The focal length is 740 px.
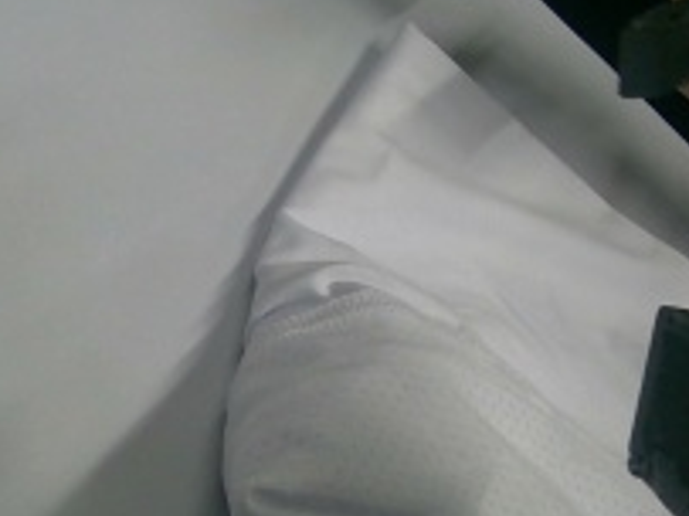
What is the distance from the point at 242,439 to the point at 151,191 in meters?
0.07

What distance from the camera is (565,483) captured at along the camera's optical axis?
132 mm

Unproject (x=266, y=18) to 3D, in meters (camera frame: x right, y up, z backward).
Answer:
(-0.025, 0.076, -0.235)

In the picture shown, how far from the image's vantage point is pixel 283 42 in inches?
9.16

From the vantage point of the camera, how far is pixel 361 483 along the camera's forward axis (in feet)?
0.34

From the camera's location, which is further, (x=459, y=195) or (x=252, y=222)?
(x=459, y=195)

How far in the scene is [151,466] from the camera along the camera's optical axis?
0.12m

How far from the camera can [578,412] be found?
0.22 meters

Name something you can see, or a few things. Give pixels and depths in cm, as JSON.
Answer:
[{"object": "garment", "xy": [449, 473], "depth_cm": 11.4}]

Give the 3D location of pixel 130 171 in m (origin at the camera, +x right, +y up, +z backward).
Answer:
(-0.047, 0.019, -0.158)

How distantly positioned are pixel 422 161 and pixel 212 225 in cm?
9.0

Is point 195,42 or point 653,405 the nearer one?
point 653,405

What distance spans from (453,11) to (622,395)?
7.28 inches

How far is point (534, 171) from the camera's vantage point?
0.28 m

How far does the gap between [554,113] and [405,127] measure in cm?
12.8

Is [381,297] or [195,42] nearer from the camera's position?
[381,297]

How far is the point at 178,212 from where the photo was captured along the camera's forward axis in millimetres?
161

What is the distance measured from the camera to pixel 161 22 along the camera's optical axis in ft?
0.65
